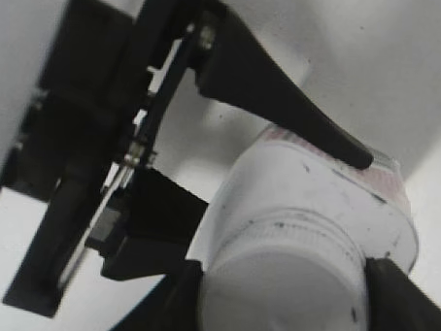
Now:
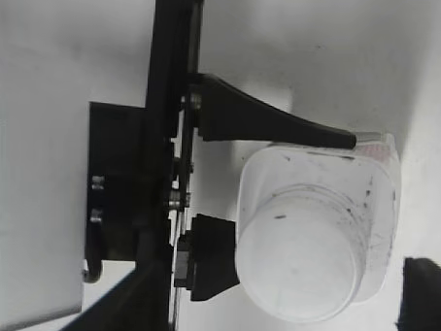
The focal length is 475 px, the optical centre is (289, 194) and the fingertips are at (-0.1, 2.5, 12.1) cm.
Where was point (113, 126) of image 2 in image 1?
[89, 28]
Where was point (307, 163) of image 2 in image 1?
[329, 185]
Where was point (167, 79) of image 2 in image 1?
out of view
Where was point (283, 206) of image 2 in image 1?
[291, 244]
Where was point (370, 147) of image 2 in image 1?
[383, 174]
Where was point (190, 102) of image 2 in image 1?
[199, 36]
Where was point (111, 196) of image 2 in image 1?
[48, 122]
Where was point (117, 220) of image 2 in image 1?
[43, 156]
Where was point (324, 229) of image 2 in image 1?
[335, 293]
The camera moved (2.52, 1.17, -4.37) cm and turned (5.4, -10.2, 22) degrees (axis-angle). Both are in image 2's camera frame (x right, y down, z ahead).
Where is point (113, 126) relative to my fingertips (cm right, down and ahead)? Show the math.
Same point in image 1: (89, 28)
Lens distortion: small
With the camera's turn undone = (89, 28) rotated by (-5.4, 10.2, -22) degrees = (149, 148)
Parallax in x = 149 − 113 = 36 px
Pixels from centre = 149 − 289 = -140 px
Depth = (focal length × move right − pixels from centre × move ahead) / parallax = (475 × 2.52 − (-140) × (-4.37)) / 36 = (1197 − 611.8) / 36 = 585.2 / 36 = 16.3 cm
Right of the camera = (x − centre x) × depth / focal length = (113 − 289) × 16.3 / 475 = -6.0 cm
Down from the camera = (y − centre y) × depth / focal length = (126 − 194) × 16.3 / 475 = -2.3 cm
From the fingertips = (right, down, depth) − fingertips = (-6.0, -2.3, 16.3) − (-0.1, 2.5, 12.1) = (-5.9, -4.8, 4.2) cm
Would the fingertips close on that exact spot? no
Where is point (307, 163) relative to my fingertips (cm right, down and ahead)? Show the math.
Same point in image 1: (329, 185)
Lens distortion: small
With the camera's turn undone = (329, 185) rotated by (-5.4, 10.2, -22) degrees = (417, 198)
Parallax in x = 417 − 307 = 110 px
Pixels from centre = 417 − 289 = 128 px
Depth = (focal length × move right − pixels from centre × move ahead) / parallax = (475 × 2.52 − 128 × (-4.37)) / 110 = (1197 − (-559.36)) / 110 = 1756.36 / 110 = 16.0 cm
Right of the camera = (x − centre x) × depth / focal length = (307 − 289) × 16.0 / 475 = 0.6 cm
Down from the camera = (y − centre y) × depth / focal length = (163 − 194) × 16.0 / 475 = -1.0 cm
From the fingertips = (right, down, depth) − fingertips = (0.6, -1.0, 16.0) − (-0.1, 2.5, 12.1) = (0.7, -3.5, 3.9) cm
Would the fingertips close on that exact spot? no
